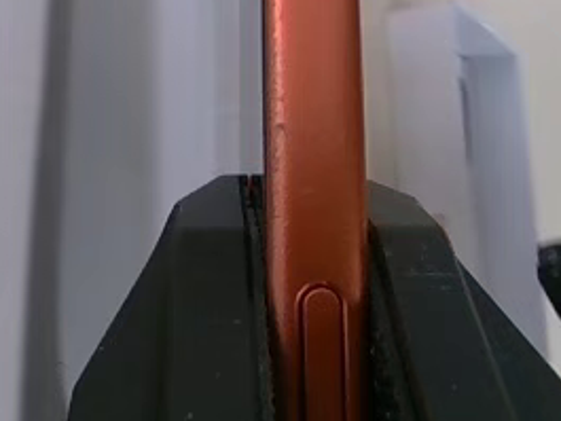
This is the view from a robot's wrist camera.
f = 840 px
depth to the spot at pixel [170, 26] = 189mm
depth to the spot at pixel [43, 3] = 133mm
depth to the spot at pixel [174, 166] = 187mm
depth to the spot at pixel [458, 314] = 70mm
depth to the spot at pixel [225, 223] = 81mm
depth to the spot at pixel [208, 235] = 78mm
